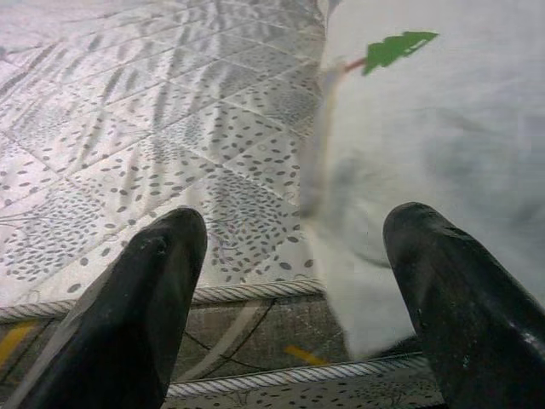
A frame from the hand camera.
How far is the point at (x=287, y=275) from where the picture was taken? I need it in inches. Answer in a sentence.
Measured from the camera, the point at (x=287, y=275) is 9.4 in away.

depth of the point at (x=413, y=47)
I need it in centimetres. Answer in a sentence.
Measured from the camera, the point at (x=413, y=47) is 19.8 cm away.

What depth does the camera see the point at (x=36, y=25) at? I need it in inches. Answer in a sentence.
The camera is separated from the point at (x=36, y=25) by 26.2 in.

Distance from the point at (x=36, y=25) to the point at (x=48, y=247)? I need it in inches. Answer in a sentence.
The point at (x=36, y=25) lies at a distance from the point at (x=48, y=247) of about 24.4 in.

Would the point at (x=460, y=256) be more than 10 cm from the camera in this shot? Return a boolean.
False

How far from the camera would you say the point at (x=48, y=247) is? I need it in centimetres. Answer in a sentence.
The point at (x=48, y=247) lies at roughly 26.0 cm from the camera.

